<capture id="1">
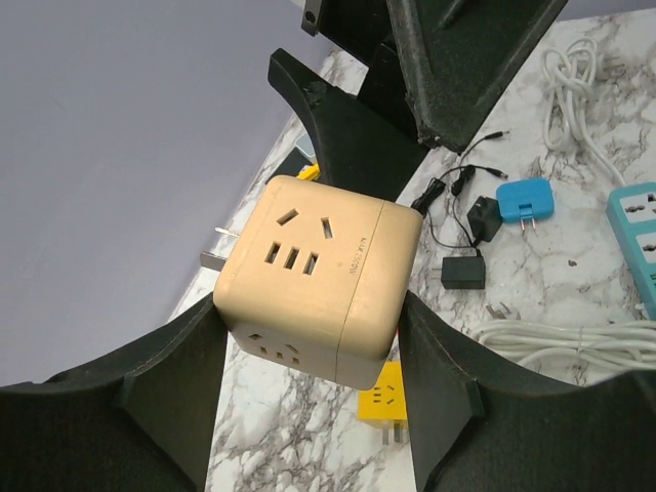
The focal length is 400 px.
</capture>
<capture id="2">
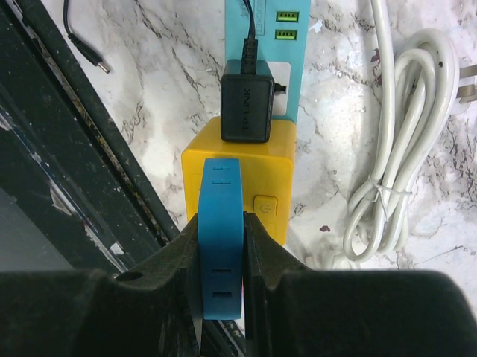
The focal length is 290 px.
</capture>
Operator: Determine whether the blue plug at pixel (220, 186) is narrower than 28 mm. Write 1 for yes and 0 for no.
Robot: 1
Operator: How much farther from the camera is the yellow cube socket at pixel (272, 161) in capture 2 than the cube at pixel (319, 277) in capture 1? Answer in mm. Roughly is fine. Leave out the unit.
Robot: 25
